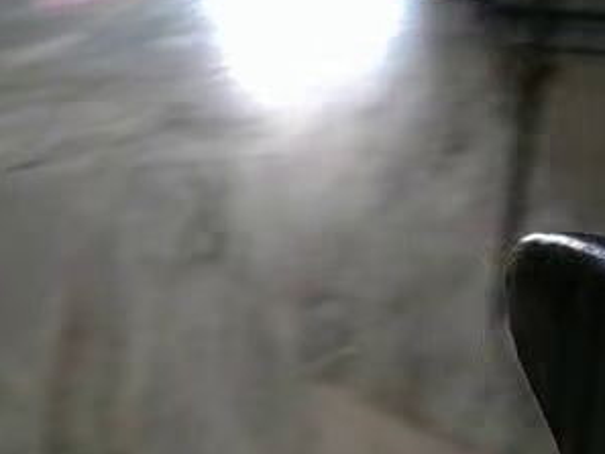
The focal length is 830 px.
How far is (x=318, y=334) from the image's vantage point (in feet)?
3.338

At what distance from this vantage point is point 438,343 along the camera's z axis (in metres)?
1.016

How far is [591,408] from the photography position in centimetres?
9.1

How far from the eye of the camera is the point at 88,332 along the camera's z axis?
1.006 m

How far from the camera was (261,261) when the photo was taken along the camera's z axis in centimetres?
111.0

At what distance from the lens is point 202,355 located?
0.989 m

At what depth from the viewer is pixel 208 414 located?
927 millimetres

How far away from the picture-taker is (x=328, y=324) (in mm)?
1032

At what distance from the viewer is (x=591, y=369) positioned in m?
0.091
